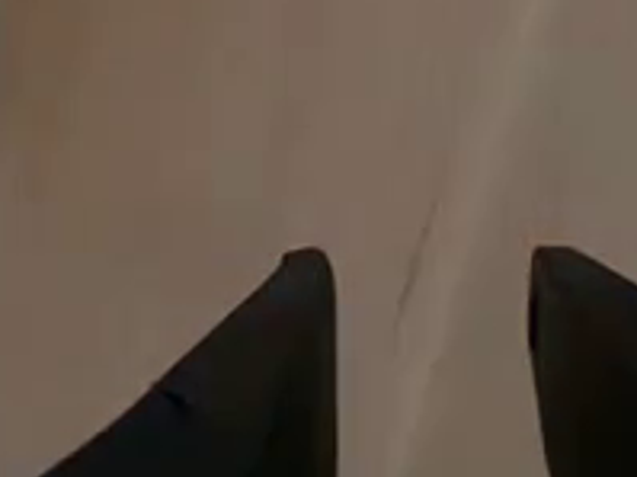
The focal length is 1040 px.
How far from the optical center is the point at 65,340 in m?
0.174

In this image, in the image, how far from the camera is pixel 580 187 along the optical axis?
0.653ft

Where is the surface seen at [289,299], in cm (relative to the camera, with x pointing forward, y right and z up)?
(9.3, -0.3, -0.5)

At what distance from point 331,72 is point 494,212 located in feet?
0.144

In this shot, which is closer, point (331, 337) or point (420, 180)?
point (331, 337)

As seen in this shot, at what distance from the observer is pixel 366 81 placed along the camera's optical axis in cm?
17.6

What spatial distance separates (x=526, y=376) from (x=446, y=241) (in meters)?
0.036

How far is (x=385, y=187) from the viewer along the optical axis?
0.605ft

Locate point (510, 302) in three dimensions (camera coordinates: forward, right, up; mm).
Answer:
(203, 37, -12)

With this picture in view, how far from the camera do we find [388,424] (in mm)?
203

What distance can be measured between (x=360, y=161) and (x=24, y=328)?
0.062m

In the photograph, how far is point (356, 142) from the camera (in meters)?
0.179

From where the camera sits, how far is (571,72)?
0.189 meters

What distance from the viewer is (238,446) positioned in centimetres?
6.8

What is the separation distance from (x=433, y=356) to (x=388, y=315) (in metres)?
0.014

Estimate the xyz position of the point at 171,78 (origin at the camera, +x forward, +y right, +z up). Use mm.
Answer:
(164, -24, 26)

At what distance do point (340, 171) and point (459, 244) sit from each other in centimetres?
2.9

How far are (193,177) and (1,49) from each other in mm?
37

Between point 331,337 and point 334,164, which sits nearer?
point 331,337

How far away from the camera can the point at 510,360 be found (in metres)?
0.208
